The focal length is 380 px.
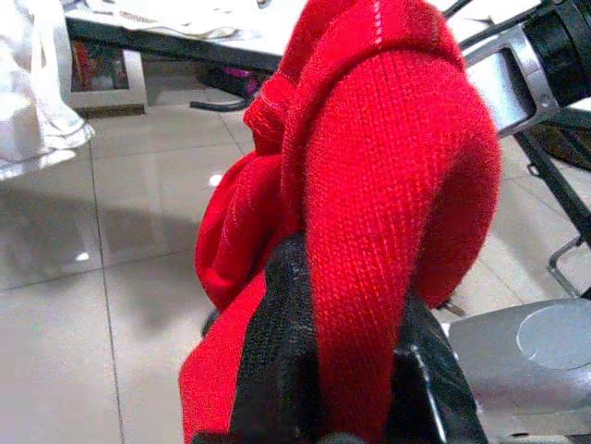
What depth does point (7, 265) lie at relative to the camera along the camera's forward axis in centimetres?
91.1

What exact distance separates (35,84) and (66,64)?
35 millimetres

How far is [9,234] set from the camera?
969 millimetres

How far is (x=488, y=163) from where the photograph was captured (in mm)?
66

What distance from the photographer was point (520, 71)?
200mm

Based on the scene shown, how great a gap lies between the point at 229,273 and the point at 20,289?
0.986 meters

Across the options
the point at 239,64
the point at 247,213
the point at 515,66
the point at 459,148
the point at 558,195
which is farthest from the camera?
the point at 558,195

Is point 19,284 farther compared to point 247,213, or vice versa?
point 19,284

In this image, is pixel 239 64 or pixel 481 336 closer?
pixel 481 336

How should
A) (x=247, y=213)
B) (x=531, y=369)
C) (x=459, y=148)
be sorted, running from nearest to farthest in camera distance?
(x=459, y=148), (x=247, y=213), (x=531, y=369)

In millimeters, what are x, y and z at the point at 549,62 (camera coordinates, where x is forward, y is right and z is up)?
(195, 131, 85)

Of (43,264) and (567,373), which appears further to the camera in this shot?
(43,264)

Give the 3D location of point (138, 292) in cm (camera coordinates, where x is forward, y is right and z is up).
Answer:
(92.7, -40.1, -17.1)

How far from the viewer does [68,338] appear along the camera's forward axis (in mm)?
825

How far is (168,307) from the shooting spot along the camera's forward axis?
3.007 ft

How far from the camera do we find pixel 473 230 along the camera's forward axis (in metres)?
0.077

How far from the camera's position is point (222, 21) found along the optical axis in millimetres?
381

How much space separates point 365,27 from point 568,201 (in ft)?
2.441

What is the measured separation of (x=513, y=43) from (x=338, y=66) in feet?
0.614

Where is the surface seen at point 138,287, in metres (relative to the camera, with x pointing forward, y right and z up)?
(0.937, -0.403, -0.159)

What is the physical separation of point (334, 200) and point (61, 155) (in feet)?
1.313

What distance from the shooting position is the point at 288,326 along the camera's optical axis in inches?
2.38
